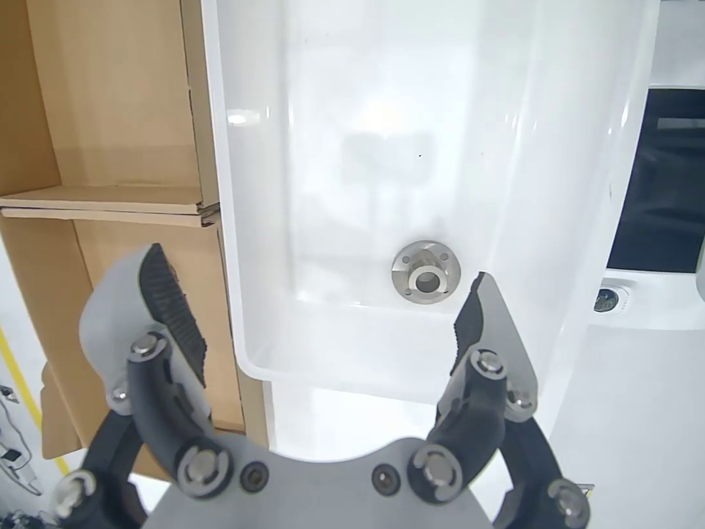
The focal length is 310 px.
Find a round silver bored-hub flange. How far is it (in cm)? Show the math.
Pixel: (426, 270)
Edges: (392, 272), (460, 272)
Apparent span = 460 − 392 = 68 px
Actual span ≈ 5.4 cm
Depth = focal length × actual span ÷ apparent span = 310 × 5.4 ÷ 68 = 24.6 cm
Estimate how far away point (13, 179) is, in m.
0.273
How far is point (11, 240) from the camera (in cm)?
28.0
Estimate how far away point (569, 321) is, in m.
0.255
